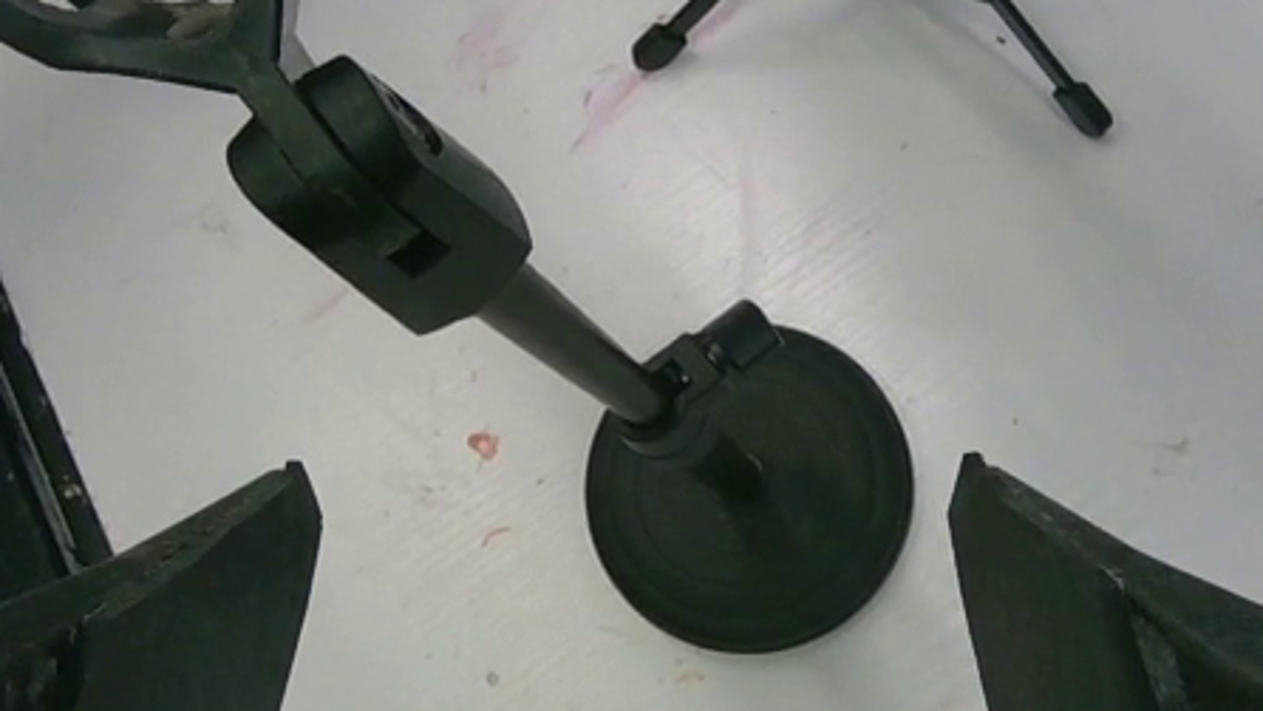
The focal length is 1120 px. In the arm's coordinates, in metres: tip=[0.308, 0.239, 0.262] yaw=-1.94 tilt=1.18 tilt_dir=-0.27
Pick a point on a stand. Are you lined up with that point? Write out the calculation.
Stand: pixel (375, 185)
Where the gripper would land if it went straight down: (829, 609)
Offset right in the image ≈ -0.017 m
Offset up in the image ≈ 0.028 m
Image right, in the arm's axes = (cos(yaw), sin(yaw)) = (cos(-1.94), sin(-1.94)) = (-0.361, -0.933)
Image up, in the arm's axes = (-sin(yaw), cos(yaw)) = (0.933, -0.361)
Move = offset right × image right + offset up × image up = -0.017 × (-0.361, -0.933) + 0.028 × (0.933, -0.361) = (0.032, 0.006) m
Target = tip + move = (0.308, 0.239) + (0.032, 0.006) = (0.340, 0.245) m
Length of the move = √(0.032² + 0.006²) = 0.033 m
Lined up (within 0.02 m)? 0.033 ≥ 0.02, so no
